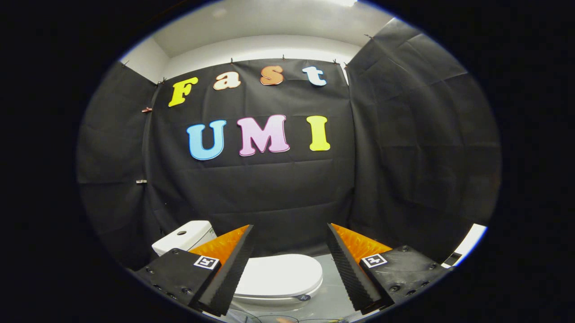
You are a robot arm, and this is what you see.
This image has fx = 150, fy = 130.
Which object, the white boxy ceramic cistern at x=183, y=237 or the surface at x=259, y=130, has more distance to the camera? surface at x=259, y=130
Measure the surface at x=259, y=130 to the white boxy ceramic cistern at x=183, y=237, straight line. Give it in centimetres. 93.4
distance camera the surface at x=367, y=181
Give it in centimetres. 102.3
